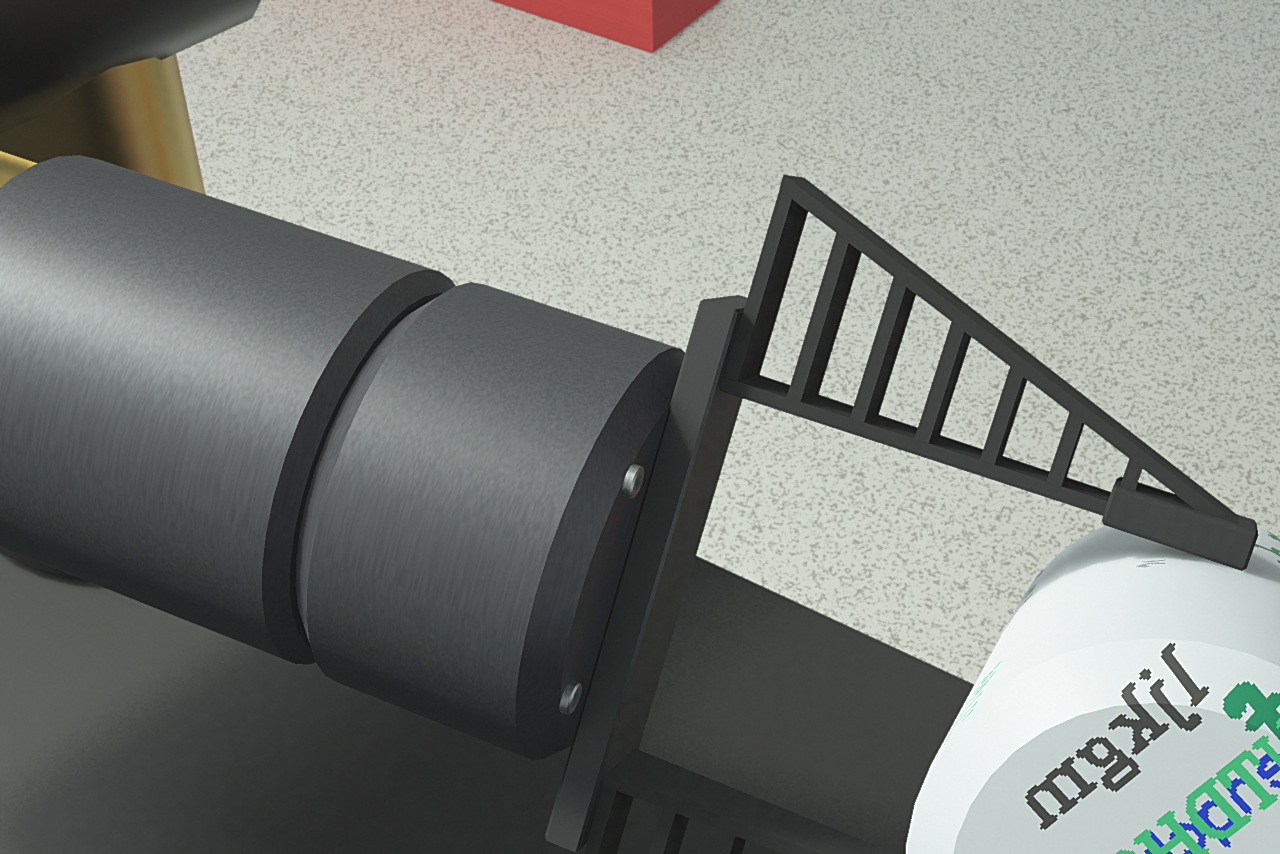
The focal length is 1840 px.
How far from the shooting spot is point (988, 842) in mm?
212

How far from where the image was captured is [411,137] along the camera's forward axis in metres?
1.853

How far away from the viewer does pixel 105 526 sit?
28.2cm

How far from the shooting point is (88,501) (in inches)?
11.06

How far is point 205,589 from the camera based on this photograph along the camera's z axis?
28.1 cm

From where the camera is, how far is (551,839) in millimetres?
287

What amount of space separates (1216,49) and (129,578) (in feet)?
6.064

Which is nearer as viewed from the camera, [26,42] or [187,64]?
[26,42]

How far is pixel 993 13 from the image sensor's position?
79.44 inches

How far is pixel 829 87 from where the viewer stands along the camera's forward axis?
1909 millimetres

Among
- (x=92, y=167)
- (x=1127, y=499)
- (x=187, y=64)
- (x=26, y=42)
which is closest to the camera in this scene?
(x=1127, y=499)

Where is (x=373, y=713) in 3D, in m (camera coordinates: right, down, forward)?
(-0.064, 0.068, 0.440)

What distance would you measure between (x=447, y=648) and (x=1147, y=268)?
1.491 metres

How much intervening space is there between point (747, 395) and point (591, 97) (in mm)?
1665

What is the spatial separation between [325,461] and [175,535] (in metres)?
0.027

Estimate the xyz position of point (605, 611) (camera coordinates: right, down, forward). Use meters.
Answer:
(-0.005, 0.028, 0.278)

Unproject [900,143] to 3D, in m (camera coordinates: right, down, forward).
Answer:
(0.258, -0.281, 1.827)

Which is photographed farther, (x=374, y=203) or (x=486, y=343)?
(x=374, y=203)

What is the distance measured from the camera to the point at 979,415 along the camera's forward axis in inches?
59.77

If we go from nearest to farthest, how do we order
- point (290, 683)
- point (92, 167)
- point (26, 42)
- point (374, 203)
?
point (92, 167) → point (26, 42) → point (290, 683) → point (374, 203)

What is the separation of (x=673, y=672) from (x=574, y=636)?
0.609ft

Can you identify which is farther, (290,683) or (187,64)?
(187,64)

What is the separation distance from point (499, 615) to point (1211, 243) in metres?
1.543
